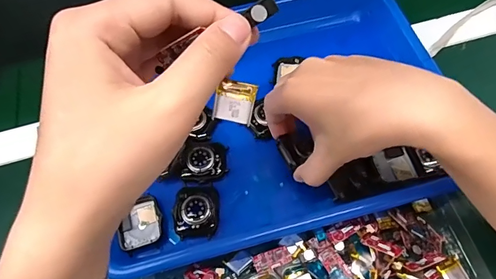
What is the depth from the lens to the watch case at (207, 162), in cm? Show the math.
Edge pixels: (180, 168), (228, 169)
True size parallel to the image plane ≈ 4.1 cm
Apparent size = √((228 − 180)² + (169 − 168)²) = 48 px
Focal length ≈ 390 px
Distance = focal length × true size ÷ apparent size = 390 × 4.1 ÷ 48 = 33.3 cm
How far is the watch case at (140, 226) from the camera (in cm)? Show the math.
Edge pixels: (140, 197), (140, 247)
True size parallel to the image plane ≈ 4.1 cm
Apparent size = 247 − 197 = 50 px
Distance = focal length × true size ÷ apparent size = 390 × 4.1 ÷ 50 = 32.0 cm
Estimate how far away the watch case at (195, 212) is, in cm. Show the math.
Edge pixels: (195, 186), (195, 237)
True size parallel to the image plane ≈ 4.2 cm
Apparent size = 237 − 186 = 51 px
Distance = focal length × true size ÷ apparent size = 390 × 4.2 ÷ 51 = 32.1 cm
